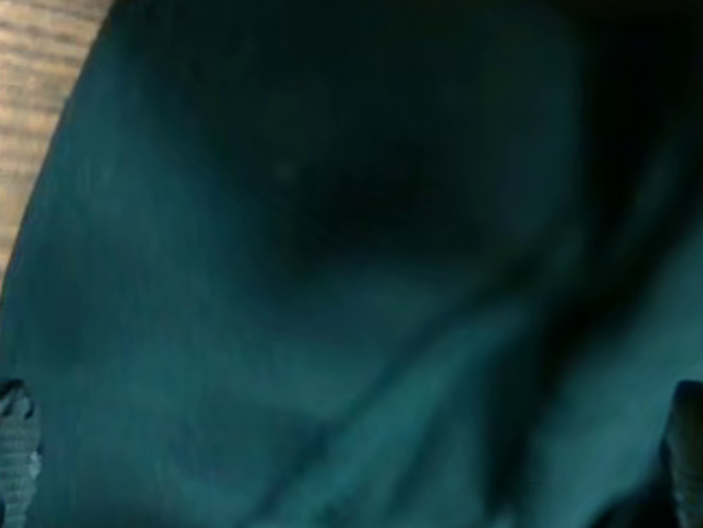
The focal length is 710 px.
How far left/right, up/down and in/out from the fingertips is the dark fabric seen at (x=455, y=197)?
A: 0.015 metres to the right, then 0.021 metres up, then 0.022 metres forward
B: 0.015 metres to the right, then 0.021 metres down, then 0.022 metres forward
A
